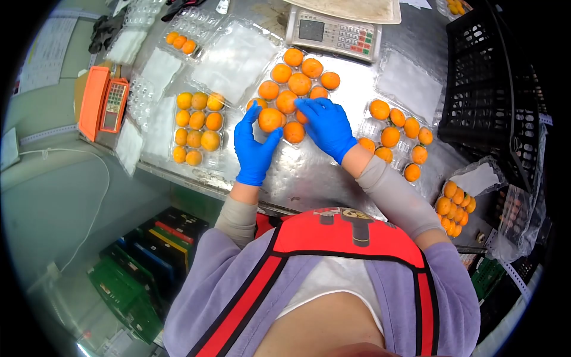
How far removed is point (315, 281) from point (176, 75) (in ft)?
2.010

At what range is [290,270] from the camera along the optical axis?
194 mm

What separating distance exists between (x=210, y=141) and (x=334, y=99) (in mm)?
325

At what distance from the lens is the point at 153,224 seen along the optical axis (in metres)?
1.197

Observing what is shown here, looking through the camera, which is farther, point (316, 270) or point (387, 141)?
point (387, 141)

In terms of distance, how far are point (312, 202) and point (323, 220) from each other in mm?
208

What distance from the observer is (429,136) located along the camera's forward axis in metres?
0.350

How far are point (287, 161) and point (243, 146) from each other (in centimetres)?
15.9

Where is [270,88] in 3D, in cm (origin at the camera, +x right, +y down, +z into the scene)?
(-1.8, -20.8, 40.3)

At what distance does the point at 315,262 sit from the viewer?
202mm

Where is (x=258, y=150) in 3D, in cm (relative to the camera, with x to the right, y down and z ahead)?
(-3.8, -4.9, 35.0)

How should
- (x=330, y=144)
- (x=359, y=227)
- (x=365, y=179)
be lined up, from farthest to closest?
(x=330, y=144) > (x=365, y=179) > (x=359, y=227)

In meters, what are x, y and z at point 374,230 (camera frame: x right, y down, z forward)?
(0.140, 0.080, 0.230)

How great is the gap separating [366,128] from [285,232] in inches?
13.31

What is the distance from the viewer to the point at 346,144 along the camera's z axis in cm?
34.5

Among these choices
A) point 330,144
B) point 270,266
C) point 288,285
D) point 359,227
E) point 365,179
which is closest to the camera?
point 288,285

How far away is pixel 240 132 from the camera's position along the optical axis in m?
0.343

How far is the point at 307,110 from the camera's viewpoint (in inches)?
14.08

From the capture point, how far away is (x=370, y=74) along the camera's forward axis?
39.2cm

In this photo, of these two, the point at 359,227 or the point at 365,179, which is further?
the point at 365,179

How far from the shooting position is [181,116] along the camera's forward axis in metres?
0.447

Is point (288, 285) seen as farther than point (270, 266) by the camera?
No

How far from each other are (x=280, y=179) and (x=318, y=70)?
29.5 centimetres
